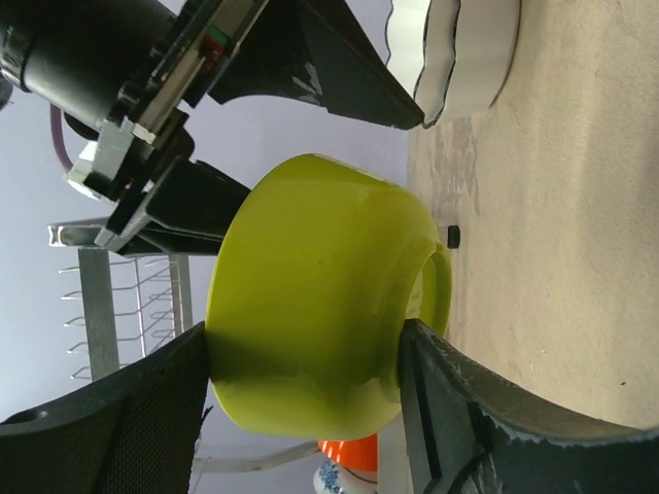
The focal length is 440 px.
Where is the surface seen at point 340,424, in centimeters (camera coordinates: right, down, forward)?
(0.3, 5.5, 13.7)

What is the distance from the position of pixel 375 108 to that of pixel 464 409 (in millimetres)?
149

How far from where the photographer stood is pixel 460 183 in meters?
0.413

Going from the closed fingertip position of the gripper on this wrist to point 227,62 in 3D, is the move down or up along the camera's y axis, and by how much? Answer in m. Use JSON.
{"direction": "up", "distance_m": 0.091}

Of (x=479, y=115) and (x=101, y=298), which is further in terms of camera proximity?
(x=101, y=298)

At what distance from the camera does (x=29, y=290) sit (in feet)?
2.543

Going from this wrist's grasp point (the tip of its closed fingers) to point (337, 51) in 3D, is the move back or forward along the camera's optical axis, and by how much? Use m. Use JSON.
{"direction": "forward", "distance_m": 0.031}

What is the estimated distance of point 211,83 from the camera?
6.52 inches

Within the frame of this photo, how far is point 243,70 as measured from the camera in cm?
21.3

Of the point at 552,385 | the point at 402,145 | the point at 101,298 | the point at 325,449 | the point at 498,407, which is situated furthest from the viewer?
the point at 402,145

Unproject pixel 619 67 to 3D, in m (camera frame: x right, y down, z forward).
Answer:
(0.124, -0.077, 0.186)

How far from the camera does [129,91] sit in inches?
5.57

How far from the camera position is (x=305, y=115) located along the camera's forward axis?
701 millimetres

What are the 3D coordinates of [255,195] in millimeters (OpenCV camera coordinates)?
(-23, -16, 140)

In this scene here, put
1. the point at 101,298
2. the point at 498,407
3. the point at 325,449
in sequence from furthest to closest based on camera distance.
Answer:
the point at 325,449
the point at 101,298
the point at 498,407

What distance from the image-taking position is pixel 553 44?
24.0cm

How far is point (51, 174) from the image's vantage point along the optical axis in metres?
0.714

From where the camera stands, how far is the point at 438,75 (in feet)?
0.944

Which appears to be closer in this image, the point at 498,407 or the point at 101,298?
the point at 498,407

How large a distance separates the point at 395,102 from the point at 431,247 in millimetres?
73

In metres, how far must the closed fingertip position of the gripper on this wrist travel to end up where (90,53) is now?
0.120

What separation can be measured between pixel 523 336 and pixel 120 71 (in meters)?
0.267

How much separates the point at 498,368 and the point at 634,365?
154mm

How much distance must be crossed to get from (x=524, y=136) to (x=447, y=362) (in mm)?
225

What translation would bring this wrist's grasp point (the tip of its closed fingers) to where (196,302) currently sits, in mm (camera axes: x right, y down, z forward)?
(-234, 73, 651)

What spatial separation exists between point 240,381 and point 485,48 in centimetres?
25.6

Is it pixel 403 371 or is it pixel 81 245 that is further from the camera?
pixel 81 245
